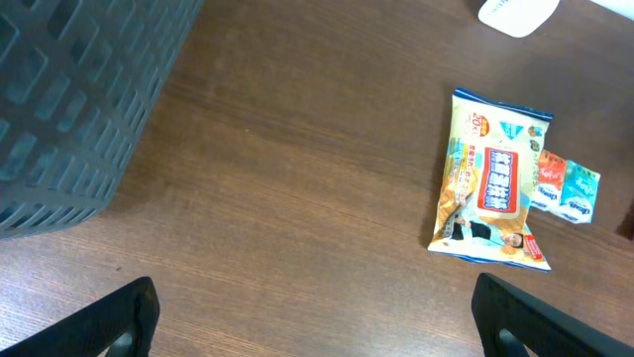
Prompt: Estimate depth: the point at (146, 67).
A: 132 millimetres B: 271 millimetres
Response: B: 271 millimetres

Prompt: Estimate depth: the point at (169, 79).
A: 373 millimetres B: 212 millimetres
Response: A: 373 millimetres

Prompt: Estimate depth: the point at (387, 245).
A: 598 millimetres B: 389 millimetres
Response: B: 389 millimetres

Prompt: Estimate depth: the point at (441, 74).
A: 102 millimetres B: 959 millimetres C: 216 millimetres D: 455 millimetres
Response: D: 455 millimetres

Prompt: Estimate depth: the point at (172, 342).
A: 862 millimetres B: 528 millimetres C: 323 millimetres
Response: C: 323 millimetres

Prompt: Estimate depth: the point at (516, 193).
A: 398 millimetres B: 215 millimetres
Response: A: 398 millimetres

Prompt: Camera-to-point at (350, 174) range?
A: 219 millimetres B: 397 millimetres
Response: B: 397 millimetres

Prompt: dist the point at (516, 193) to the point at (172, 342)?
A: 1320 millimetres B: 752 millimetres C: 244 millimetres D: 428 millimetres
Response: D: 428 millimetres

